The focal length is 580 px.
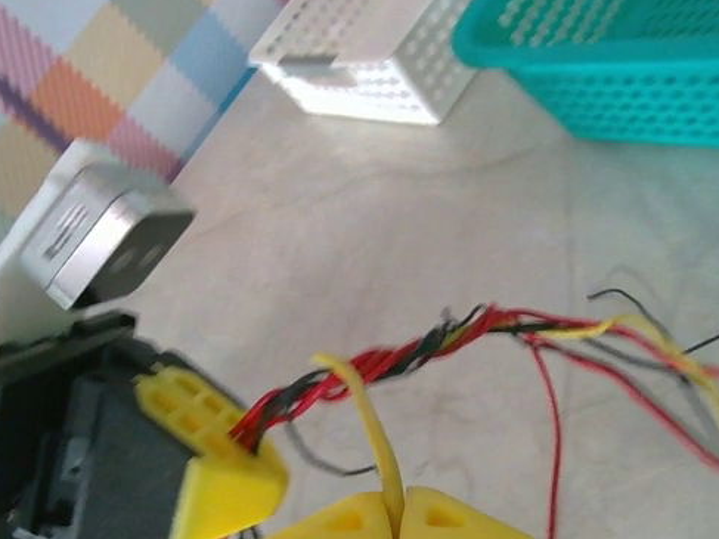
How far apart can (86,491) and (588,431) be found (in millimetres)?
225

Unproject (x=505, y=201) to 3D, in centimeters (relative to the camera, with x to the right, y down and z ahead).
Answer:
(10.0, -4.6, 39.7)

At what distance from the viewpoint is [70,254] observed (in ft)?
0.567

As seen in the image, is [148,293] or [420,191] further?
[148,293]

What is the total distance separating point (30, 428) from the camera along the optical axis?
0.178 m

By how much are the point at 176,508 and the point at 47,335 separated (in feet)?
0.247

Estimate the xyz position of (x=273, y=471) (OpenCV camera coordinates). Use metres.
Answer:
(-0.030, 0.072, 0.203)

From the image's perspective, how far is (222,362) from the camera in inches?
18.86

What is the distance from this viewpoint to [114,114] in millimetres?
719

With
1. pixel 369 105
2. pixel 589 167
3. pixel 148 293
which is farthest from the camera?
pixel 148 293

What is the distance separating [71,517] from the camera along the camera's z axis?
195 millimetres

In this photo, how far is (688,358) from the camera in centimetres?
26.6

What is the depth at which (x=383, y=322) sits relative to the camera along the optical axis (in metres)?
0.401

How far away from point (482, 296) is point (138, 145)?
0.546m

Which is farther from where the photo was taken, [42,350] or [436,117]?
[436,117]

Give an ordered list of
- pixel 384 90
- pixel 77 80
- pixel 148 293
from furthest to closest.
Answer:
pixel 77 80, pixel 148 293, pixel 384 90

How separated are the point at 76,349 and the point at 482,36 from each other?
0.278 metres

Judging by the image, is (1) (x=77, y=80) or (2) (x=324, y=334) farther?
(1) (x=77, y=80)

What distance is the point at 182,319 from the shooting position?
1.800ft

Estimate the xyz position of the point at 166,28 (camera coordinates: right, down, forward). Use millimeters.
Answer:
(-236, -294, 738)

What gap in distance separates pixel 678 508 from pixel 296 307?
30.1 centimetres

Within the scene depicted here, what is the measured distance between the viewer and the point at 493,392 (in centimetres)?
32.4

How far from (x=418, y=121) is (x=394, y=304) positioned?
174 mm
